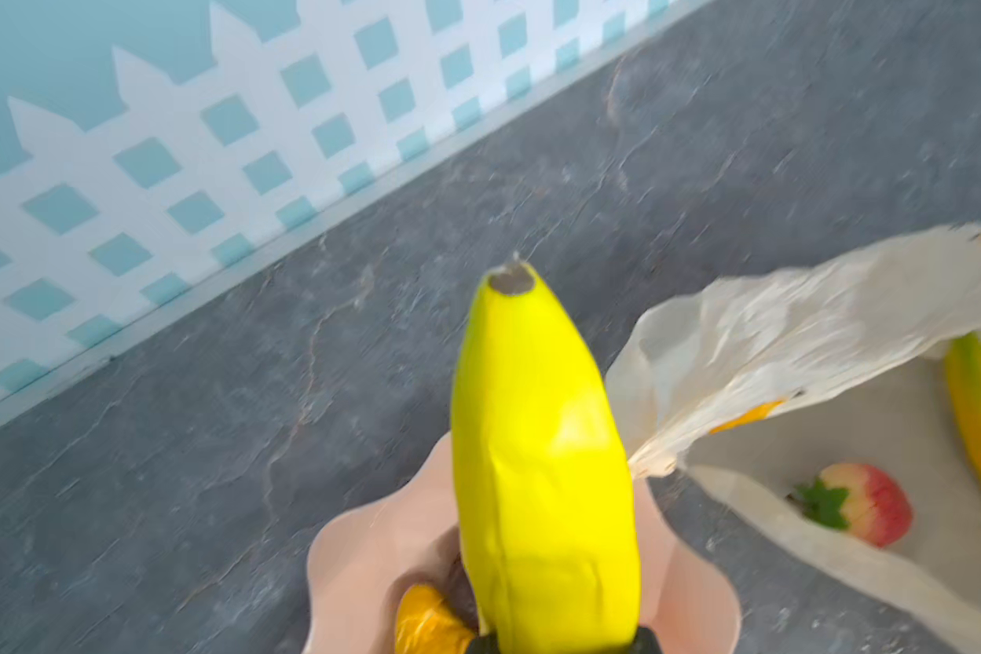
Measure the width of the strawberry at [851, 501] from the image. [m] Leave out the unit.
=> 0.043
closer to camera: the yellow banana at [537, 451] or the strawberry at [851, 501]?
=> yellow banana
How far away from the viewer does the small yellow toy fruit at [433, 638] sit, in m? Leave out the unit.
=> 0.295
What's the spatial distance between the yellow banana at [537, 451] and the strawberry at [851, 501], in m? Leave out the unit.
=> 0.322
